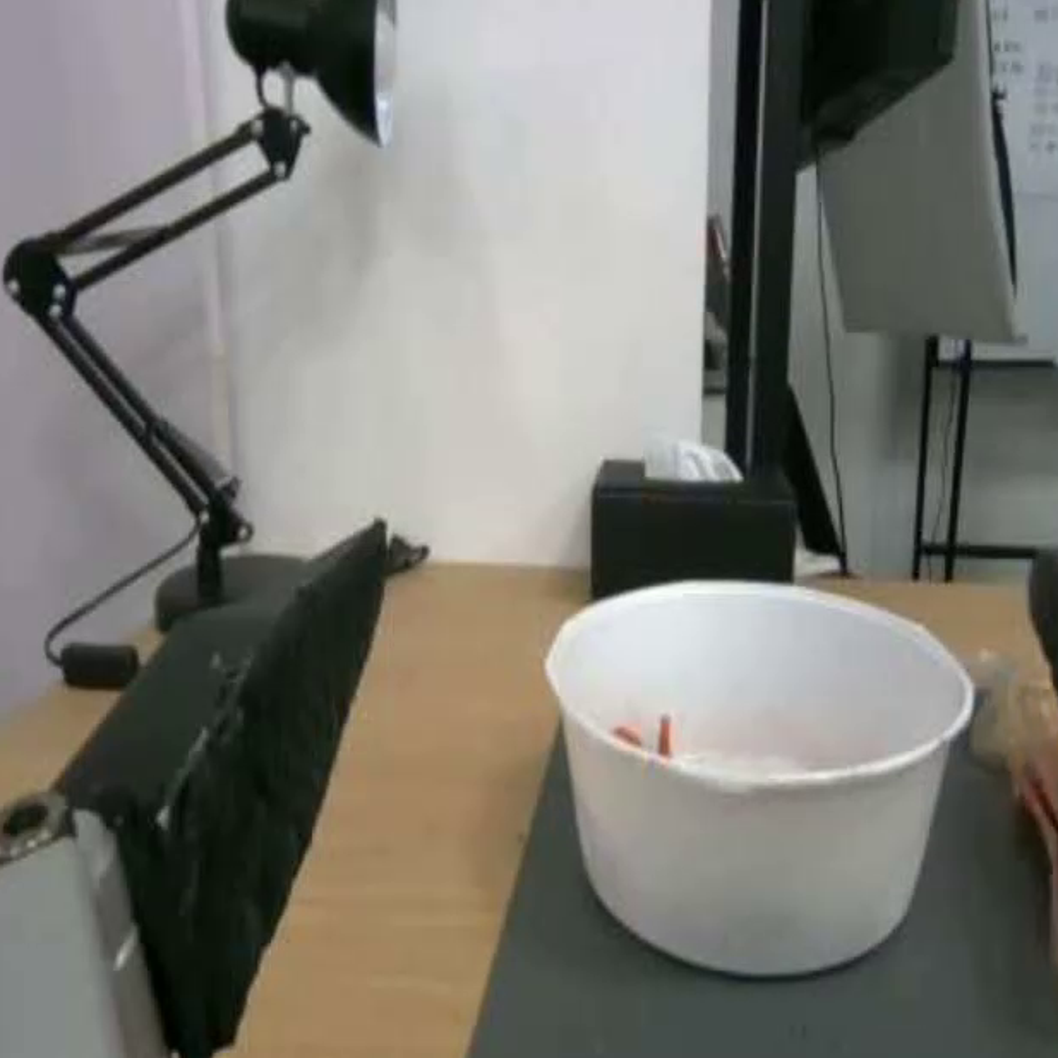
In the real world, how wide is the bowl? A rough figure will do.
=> 19 cm wide.
